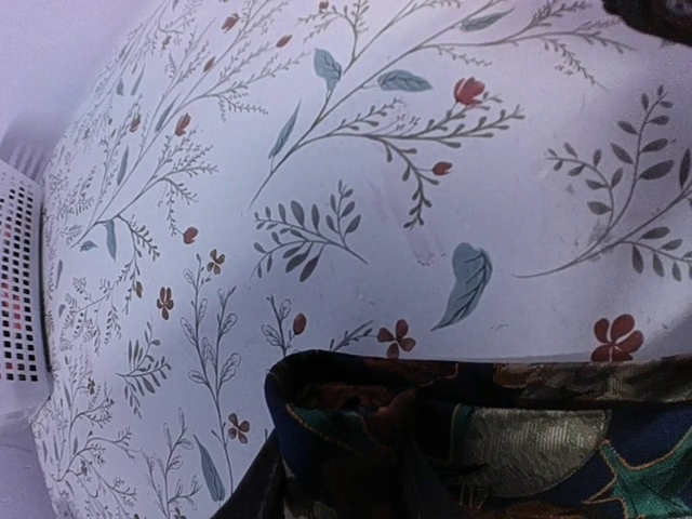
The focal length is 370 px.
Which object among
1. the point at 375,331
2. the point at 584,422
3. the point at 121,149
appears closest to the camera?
the point at 584,422

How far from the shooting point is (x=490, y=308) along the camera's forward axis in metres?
0.103

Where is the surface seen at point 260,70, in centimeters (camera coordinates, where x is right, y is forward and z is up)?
(-4.3, 17.1, 9.5)

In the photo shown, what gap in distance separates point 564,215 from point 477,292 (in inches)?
1.40

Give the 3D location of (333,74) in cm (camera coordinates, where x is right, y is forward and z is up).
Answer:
(-0.4, 14.6, 7.8)

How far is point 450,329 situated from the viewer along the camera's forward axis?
10.8 centimetres

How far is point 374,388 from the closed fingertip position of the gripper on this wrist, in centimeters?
2.0

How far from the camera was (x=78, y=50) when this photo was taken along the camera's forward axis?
310 mm

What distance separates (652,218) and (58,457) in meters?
0.481

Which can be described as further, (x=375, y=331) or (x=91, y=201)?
(x=91, y=201)

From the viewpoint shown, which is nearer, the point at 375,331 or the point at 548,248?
the point at 548,248

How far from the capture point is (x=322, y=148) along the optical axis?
14.2 centimetres

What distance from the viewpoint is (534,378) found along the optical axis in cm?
8.8

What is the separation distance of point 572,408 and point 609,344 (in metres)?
0.021

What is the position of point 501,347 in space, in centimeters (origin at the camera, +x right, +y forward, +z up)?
(4.6, 9.9, -2.7)

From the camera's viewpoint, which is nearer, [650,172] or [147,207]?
[650,172]

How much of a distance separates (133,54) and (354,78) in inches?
10.85

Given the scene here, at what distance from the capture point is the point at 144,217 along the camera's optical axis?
8.04 inches

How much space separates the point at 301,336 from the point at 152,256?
114 mm

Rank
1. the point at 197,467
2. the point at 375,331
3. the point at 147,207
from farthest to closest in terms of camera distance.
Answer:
the point at 147,207
the point at 197,467
the point at 375,331

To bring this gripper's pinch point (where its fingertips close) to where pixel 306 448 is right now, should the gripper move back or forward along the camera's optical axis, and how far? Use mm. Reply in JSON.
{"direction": "back", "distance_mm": 18}

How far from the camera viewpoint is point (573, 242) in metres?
0.093

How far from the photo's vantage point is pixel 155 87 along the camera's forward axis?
0.765ft

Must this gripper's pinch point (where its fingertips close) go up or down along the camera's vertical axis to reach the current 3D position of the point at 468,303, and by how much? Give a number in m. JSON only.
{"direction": "up", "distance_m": 0.037}

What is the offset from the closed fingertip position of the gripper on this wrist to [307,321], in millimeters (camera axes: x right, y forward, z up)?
(-13, 40, 27)

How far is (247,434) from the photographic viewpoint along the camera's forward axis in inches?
5.54

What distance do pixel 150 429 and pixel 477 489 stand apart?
0.177 meters
